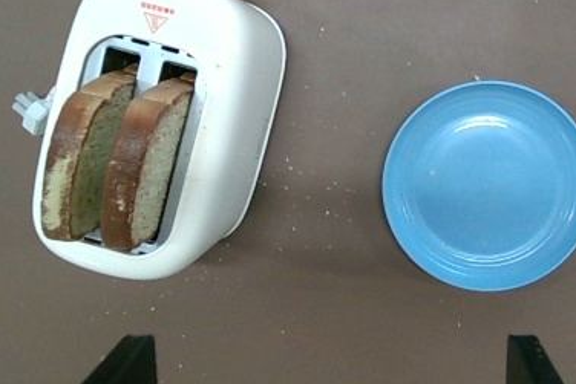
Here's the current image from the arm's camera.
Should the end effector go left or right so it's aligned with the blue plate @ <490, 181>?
right
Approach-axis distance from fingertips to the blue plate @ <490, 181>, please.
40.5 centimeters
